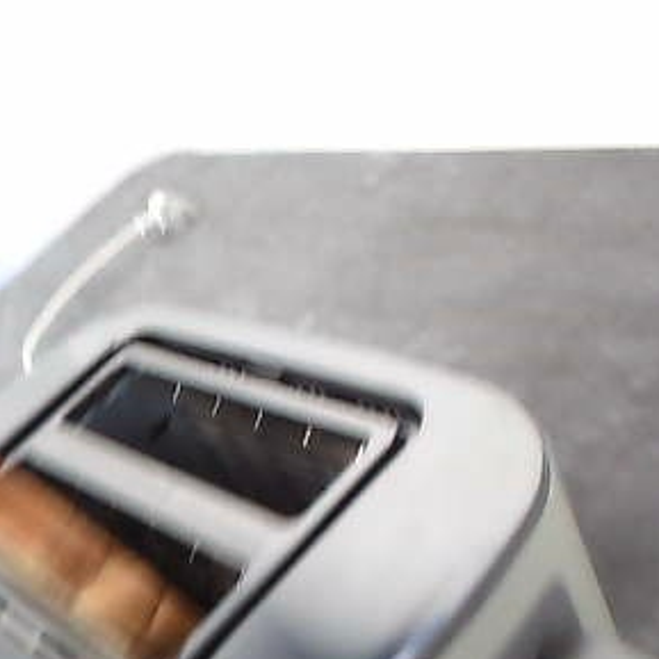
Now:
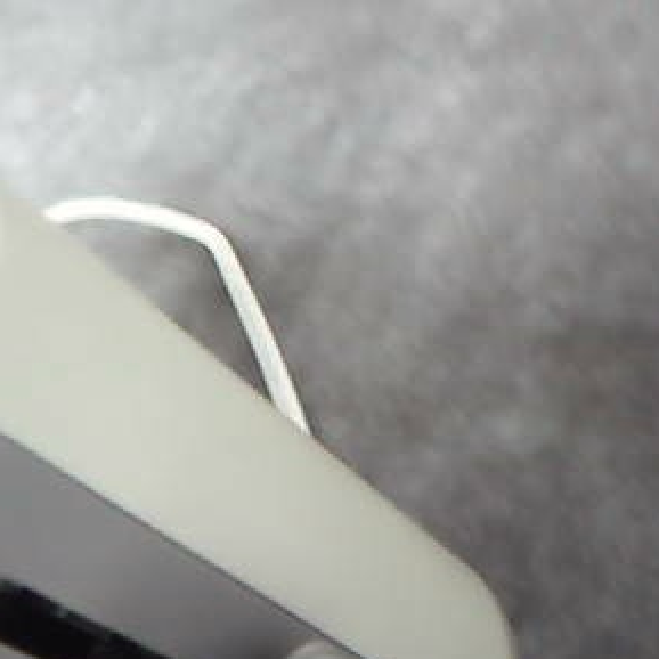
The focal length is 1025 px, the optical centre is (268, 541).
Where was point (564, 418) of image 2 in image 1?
out of view
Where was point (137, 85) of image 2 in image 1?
[353, 327]
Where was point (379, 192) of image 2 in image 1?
[558, 465]
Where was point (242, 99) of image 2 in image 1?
[448, 367]
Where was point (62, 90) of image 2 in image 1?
[282, 308]
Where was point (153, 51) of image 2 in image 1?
[368, 306]
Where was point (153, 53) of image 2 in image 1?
[368, 308]
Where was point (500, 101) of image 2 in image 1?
[652, 432]
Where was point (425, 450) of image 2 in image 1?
hidden
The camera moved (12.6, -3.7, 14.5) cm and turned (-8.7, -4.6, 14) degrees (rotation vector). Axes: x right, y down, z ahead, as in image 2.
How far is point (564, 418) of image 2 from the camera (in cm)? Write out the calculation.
Same point in image 1: out of view, so can't triangulate
Depth by eye ≈ 25.4 cm
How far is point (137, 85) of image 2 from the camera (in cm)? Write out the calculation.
Same point in image 1: (353, 327)
Lens distortion: small
With the camera's turn undone = (353, 327) rotated by (8.7, 4.6, -14) degrees = (365, 131)
Disparity in x = 365 - 137 = 228 px
Pixels from centre = 365 - 268 = 97 px
Depth = (focal length × move right - pixels from centre × move ahead) / disparity = (1025 × 12.6 - 97 × 14.5) / 228 = (12915 - 1406.5) / 228 = 11508.5 / 228 = 50.5 cm
